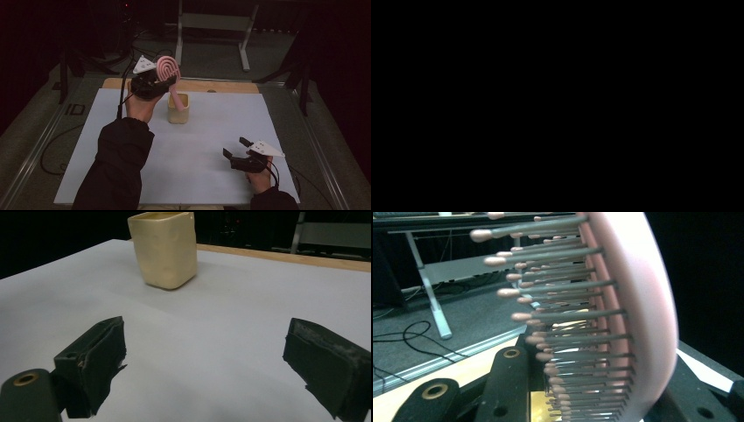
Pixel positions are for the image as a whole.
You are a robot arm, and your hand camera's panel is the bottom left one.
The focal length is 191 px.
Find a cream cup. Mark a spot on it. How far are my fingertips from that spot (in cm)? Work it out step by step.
Where the fingertips would meet: at (200, 327), depth: about 11.2 cm
Cream cup: at (163, 249), depth: about 27.2 cm
Forward = object depth - fingertip depth = 27.2 - 11.2 = 16.0 cm
Right of the fingertips: about -3.9 cm
Down from the fingertips: about -10.3 cm
Straight-line distance = sqrt(forward^2 + right^2 + down^2) = sqrt(16.0^2 + (-3.9)^2 + (-10.3)^2) = 19.4 cm
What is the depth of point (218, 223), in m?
1.552
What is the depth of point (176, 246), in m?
0.279
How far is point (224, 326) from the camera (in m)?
0.236
